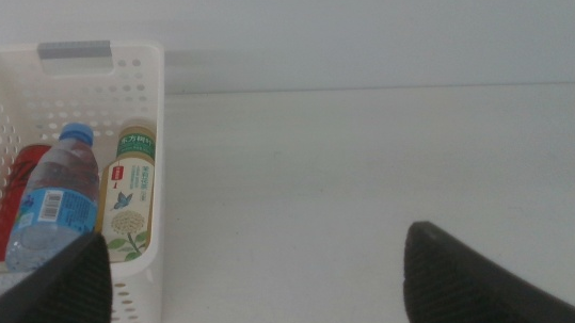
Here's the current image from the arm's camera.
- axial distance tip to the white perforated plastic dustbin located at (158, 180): 0.238 m
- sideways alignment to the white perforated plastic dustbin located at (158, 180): 0.070 m left
